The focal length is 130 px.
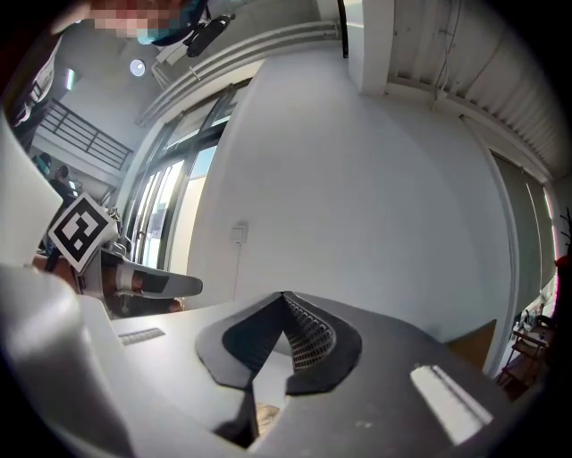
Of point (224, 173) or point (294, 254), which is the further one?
point (224, 173)

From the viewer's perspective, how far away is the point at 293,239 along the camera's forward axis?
2.025ft

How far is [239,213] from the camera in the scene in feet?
2.403

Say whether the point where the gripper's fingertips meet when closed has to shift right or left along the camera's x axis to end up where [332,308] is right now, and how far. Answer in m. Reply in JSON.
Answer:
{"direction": "right", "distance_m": 0.037}

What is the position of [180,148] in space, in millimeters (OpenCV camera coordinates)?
(-1621, -1219, 1603)

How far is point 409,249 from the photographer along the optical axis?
1.512ft

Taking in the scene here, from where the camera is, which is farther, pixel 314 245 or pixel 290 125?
pixel 290 125

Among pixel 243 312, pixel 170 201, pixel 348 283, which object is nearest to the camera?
pixel 243 312

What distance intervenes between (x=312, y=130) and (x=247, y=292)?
3.291ft

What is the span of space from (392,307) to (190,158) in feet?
8.001

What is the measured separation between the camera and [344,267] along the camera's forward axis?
0.526m

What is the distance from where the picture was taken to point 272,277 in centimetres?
59.9

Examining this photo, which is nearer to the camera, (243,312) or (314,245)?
(243,312)

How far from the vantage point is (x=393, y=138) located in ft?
1.918

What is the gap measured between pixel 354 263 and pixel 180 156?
2.446 meters

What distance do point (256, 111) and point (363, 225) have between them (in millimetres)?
1215

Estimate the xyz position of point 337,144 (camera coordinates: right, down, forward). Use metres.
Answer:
(0.298, -0.465, 0.667)

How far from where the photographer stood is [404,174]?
20.97 inches

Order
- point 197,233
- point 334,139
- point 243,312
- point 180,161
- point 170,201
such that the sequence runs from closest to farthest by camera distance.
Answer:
point 243,312 < point 334,139 < point 197,233 < point 170,201 < point 180,161

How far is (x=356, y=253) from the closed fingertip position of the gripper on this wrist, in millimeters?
524

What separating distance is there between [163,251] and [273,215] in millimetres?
1552

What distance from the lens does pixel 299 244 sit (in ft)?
1.980

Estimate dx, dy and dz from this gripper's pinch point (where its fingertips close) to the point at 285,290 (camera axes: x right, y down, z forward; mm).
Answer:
(11, 229, 457)

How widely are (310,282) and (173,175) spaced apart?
7.474 feet

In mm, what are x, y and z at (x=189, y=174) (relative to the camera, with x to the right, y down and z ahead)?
(-1275, -690, 1515)

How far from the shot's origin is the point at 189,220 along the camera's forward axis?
4.197 feet

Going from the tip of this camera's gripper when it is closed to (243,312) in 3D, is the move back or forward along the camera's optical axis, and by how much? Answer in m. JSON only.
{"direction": "back", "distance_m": 0.034}
